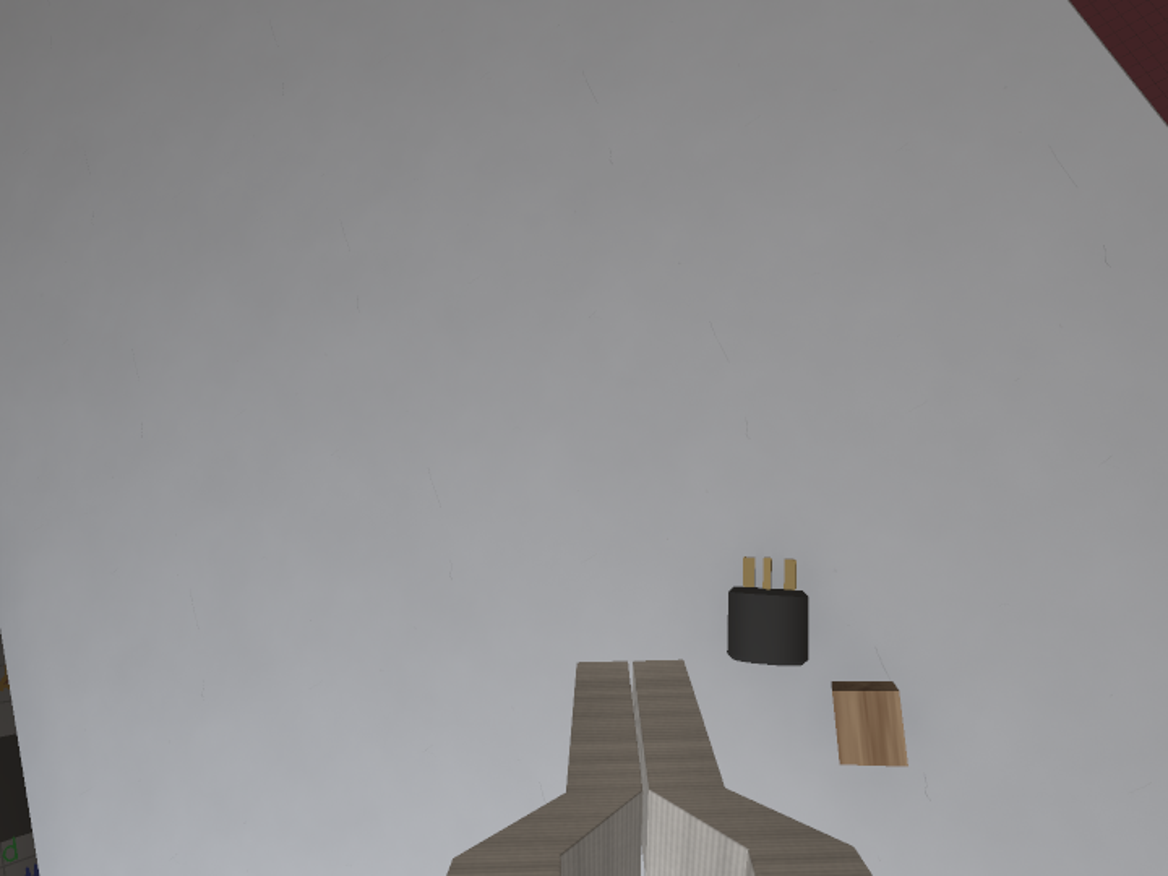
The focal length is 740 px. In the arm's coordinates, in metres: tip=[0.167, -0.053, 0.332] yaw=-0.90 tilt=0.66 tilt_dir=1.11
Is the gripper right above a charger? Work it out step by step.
Charger: at (768, 618)
Spot straight below the gripper: (750, 621)
Offset right in the picture ≈ 0.009 m
Offset up in the picture ≈ 0.002 m
Picture right, in the arm's axes = (cos(yaw), sin(yaw)) = (cos(-0.90), sin(-0.90)) = (0.622, -0.783)
Picture up, in the arm's axes = (-sin(yaw), cos(yaw)) = (0.783, 0.622)
Move = offset right * picture right + offset up * picture up = 0.009 * (0.622, -0.783) + 0.002 * (0.783, 0.622) = (0.007, -0.006) m
Goal = tip + move = (0.167, -0.053) + (0.007, -0.006) = (0.174, -0.059) m
Length of the move = sqrt(0.007^2 + (-0.006)^2) = 0.009 m
Lined up (within 0.02 m)? 0.009 < 0.02, so yes
